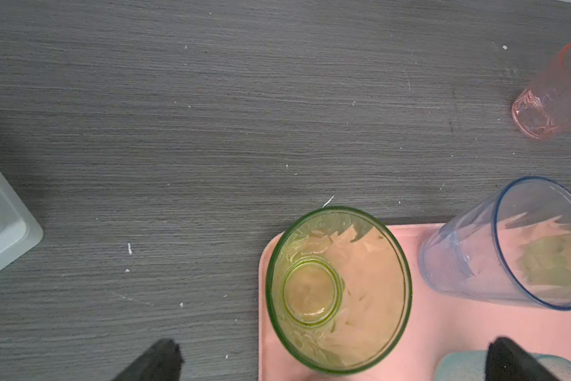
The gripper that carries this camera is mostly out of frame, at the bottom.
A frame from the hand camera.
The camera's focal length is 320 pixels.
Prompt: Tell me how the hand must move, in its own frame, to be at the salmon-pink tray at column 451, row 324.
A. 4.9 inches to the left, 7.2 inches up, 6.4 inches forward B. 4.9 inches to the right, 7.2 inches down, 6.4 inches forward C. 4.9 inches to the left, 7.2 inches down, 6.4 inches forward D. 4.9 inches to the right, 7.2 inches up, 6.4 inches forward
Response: B. 4.9 inches to the right, 7.2 inches down, 6.4 inches forward

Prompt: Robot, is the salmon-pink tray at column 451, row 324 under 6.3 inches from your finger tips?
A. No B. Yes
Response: A. No

